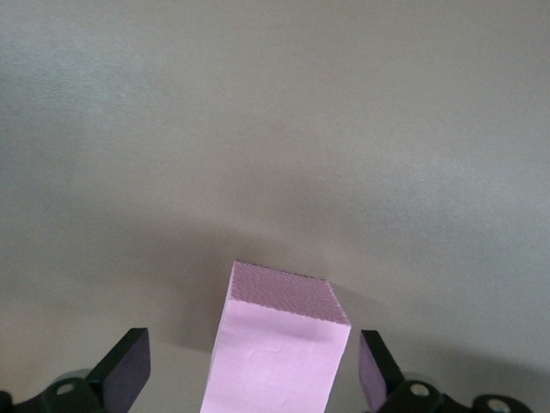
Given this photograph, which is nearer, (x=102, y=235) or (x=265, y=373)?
(x=265, y=373)

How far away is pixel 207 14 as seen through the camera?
0.195m

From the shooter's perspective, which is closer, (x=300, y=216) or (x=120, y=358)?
(x=120, y=358)

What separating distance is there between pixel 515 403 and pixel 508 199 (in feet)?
0.525

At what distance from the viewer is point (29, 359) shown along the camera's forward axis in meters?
0.224

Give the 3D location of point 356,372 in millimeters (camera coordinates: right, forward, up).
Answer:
(55, 236, -112)

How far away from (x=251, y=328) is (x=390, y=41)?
17.1cm

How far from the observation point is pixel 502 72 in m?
0.207

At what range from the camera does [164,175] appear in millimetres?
208

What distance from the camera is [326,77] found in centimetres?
20.3

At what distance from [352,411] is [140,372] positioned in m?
0.164

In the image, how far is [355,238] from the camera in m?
0.220

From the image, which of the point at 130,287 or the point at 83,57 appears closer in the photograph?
the point at 83,57

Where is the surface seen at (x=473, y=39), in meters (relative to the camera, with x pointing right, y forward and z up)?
(0.113, 0.203, 0.095)

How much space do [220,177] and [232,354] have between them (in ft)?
0.321

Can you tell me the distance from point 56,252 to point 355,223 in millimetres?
181

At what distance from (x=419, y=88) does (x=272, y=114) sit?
0.087 m

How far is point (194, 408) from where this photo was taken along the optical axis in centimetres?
23.5

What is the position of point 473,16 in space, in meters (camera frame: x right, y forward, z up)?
(0.112, 0.201, 0.107)

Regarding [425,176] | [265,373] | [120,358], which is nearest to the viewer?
[120,358]

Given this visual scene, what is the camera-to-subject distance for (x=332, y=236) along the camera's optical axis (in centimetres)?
21.9

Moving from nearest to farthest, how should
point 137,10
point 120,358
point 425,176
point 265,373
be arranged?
1. point 120,358
2. point 265,373
3. point 137,10
4. point 425,176

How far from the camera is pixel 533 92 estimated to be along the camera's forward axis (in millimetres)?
209
